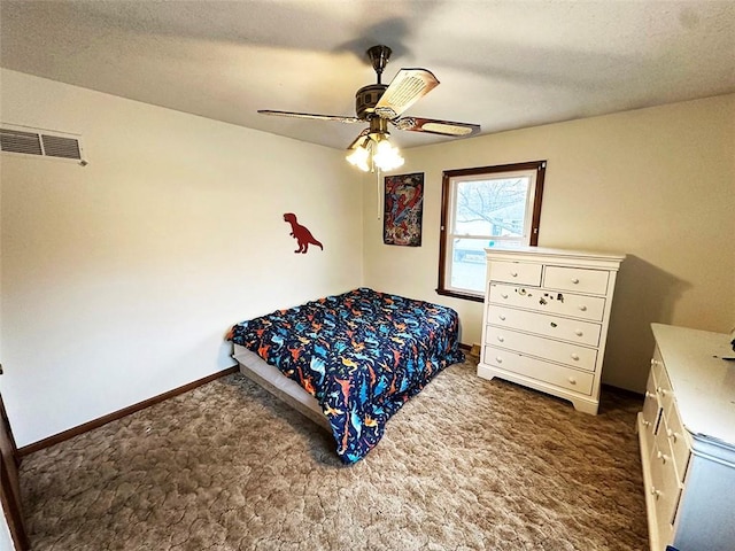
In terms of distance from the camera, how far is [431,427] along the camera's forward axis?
6.97 feet

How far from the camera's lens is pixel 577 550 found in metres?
1.34

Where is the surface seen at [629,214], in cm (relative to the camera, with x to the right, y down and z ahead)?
(209, -49, 236)

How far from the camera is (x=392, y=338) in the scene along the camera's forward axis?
2.50m

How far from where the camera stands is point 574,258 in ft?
7.18

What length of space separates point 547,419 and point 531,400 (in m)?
0.24

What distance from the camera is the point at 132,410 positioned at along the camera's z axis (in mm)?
2297

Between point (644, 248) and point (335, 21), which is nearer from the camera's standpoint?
point (335, 21)

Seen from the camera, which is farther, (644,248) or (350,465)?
(644,248)

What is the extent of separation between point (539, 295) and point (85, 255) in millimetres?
3349

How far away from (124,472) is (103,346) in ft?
2.95

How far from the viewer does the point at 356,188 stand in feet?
13.1

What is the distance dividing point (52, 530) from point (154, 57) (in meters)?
2.44

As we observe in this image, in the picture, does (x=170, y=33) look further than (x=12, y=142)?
No

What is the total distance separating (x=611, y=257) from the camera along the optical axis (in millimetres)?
2031

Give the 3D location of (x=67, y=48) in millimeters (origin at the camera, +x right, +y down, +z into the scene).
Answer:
(-1536, -1160, 1518)

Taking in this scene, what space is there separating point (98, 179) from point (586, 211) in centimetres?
376

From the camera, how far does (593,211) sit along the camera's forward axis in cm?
251

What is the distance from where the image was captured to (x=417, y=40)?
143 cm

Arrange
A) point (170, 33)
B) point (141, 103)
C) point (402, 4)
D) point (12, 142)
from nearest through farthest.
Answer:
1. point (402, 4)
2. point (170, 33)
3. point (12, 142)
4. point (141, 103)

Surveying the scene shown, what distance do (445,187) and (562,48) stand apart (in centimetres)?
184

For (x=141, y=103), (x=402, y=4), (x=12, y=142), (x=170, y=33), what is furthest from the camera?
(x=141, y=103)

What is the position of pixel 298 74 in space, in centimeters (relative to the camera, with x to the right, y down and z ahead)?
(-41, -119, 175)
